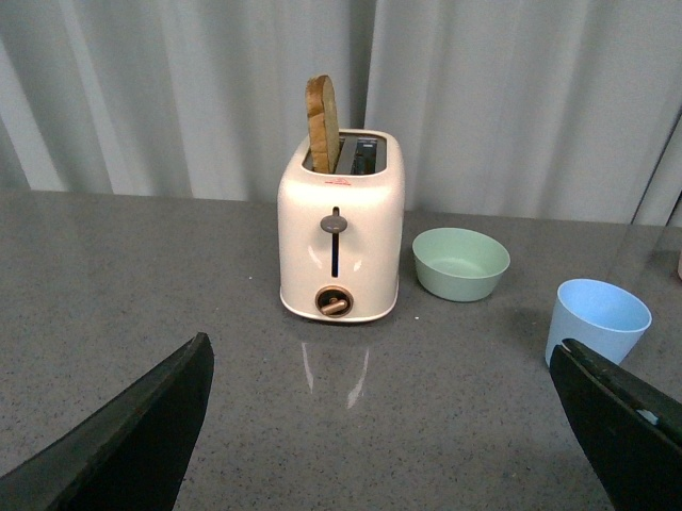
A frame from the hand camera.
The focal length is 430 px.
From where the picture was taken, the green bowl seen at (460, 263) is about 0.586 m away.
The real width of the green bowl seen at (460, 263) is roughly 0.115 m.
